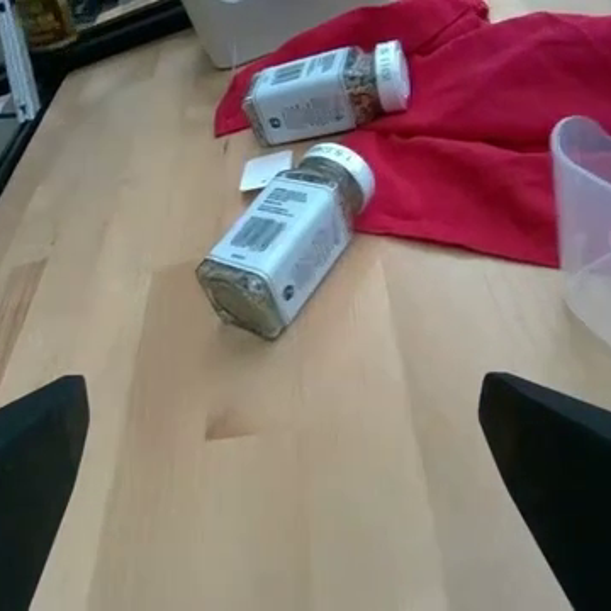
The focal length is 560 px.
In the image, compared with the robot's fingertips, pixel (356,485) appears lower.
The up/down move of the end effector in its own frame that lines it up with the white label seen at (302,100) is 5.4cm up.
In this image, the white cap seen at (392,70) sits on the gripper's right.
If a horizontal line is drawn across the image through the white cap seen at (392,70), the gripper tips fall below it.
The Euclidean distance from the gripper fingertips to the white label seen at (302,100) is 30.8cm.
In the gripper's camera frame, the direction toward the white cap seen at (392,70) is up.
